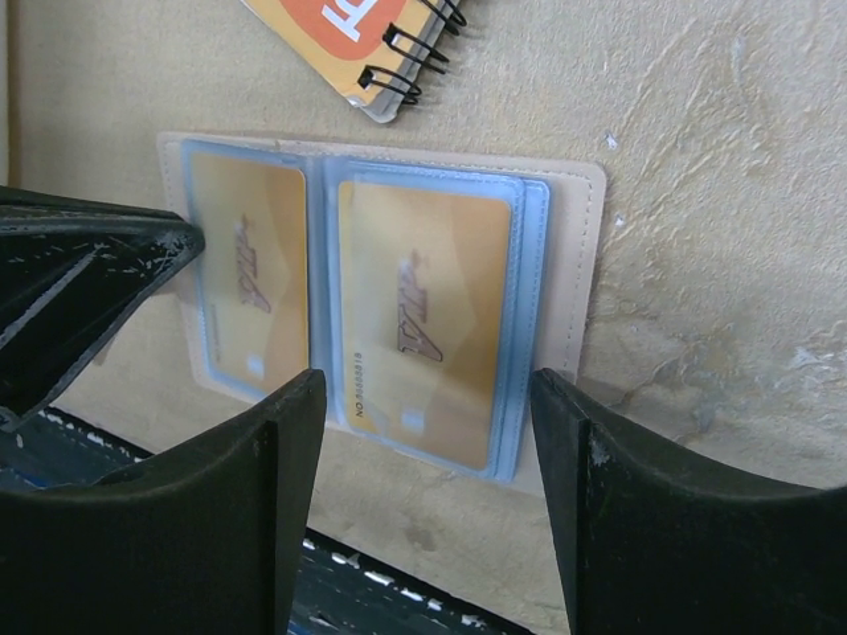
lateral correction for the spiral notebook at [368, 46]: left
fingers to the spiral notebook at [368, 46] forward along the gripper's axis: 6 centimetres
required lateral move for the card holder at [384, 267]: left
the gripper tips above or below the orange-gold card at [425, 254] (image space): below
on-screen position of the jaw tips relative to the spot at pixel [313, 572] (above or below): above
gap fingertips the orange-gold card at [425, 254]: 4 centimetres
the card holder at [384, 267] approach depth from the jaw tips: 3 centimetres
